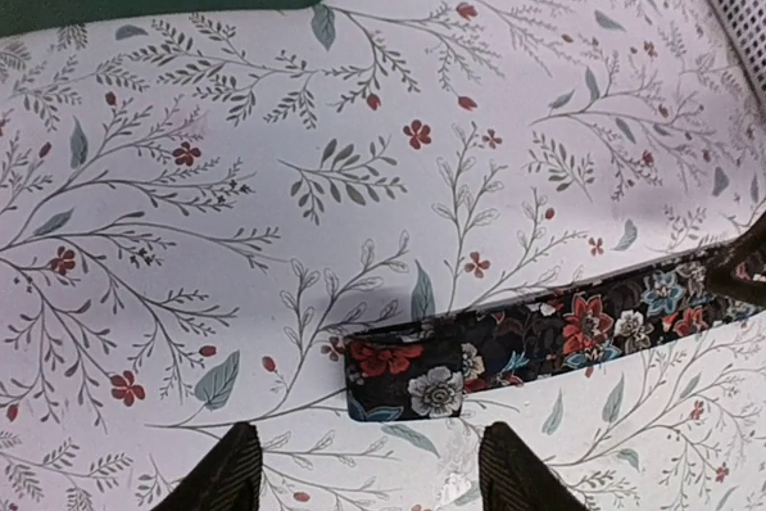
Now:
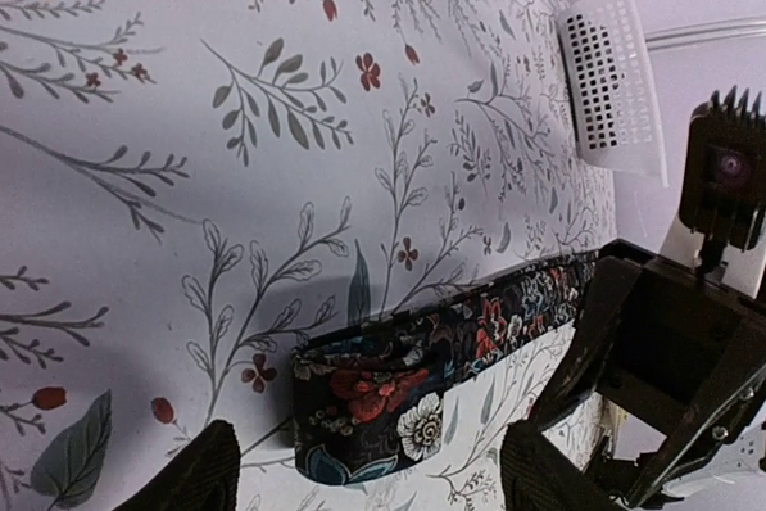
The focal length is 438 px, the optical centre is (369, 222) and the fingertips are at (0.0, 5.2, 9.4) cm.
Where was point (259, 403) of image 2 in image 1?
[335, 368]
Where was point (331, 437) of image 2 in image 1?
[353, 385]
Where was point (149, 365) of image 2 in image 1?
[261, 338]
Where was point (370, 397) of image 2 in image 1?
[373, 360]
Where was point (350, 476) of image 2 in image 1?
[366, 415]
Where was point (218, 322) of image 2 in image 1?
[304, 316]
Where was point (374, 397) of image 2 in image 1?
[376, 360]
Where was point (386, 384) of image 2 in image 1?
[383, 352]
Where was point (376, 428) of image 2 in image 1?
[382, 383]
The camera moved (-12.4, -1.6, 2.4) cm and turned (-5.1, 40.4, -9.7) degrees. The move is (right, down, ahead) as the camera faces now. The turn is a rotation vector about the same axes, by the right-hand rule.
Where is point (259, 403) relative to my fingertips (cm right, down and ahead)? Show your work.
Match in image 1: (335, 368)
Lens distortion: large, but it has little effect on this depth
Without the rotation = (335, 368) rotated by (5.1, -40.4, 9.7) degrees = (-94, 332)
Disparity in x = -94 - 259 = -353 px
Pixels from centre = -94 - 369 = -463 px
Depth = (focal length × move right - pixels from centre × move ahead) / disparity = (438 × (-12.4) - (-463) × 2.4) / (-353) = (-5431.2 - (-1111.2)) / (-353) = -4320 / (-353) = 12.2 cm
Right of the camera ≈ -3.3 cm
Down from the camera ≈ 5.5 cm
Offset = (right, down, depth) - fingertips = (-3.3, 5.5, 12.2) - (0.0, 5.2, 9.4) = (-3.3, 0.3, 2.8) cm
Between the fingers? no
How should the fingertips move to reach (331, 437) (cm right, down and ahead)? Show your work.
Match in image 1: (353, 385)
Lens distortion: large, but it has little effect on this depth
Without the rotation = (353, 385) rotated by (5.1, -40.4, 9.7) degrees = (-63, 353)
Disparity in x = -63 - 331 = -394 px
Pixels from centre = -63 - 369 = -432 px
Depth = (focal length × move right - pixels from centre × move ahead) / disparity = (438 × (-12.4) - (-432) × 2.4) / (-394) = (-5431.2 - (-1036.8)) / (-394) = -4394.4 / (-394) = 11.2 cm
Right of the camera ≈ -1.0 cm
Down from the camera ≈ 6.0 cm
Offset = (right, down, depth) - fingertips = (-1.0, 6.0, 11.2) - (0.0, 5.2, 9.4) = (-1.0, 0.8, 1.8) cm
Between the fingers? maybe
